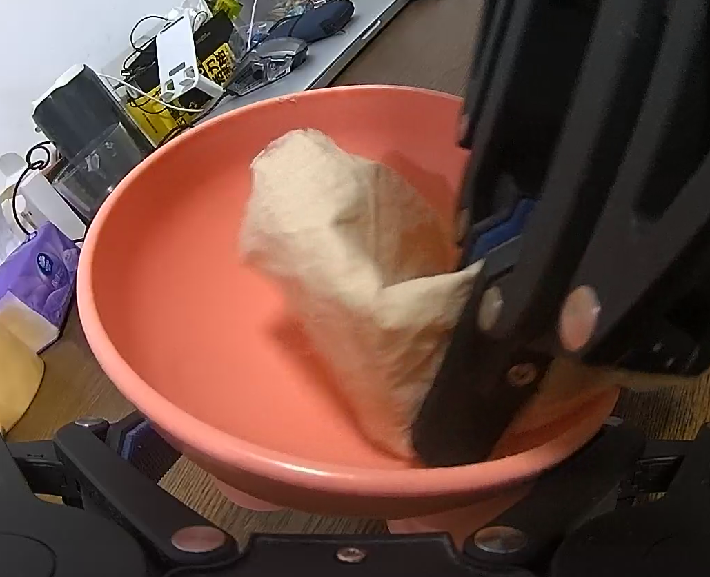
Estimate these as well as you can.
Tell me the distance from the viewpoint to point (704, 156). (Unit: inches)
1.5 in.
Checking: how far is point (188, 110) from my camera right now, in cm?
60.2 cm.
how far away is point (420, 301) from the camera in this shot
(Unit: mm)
85 mm.
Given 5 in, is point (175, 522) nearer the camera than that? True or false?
True.
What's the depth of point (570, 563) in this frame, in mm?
52 mm.
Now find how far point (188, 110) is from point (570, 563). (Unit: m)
0.651 m.
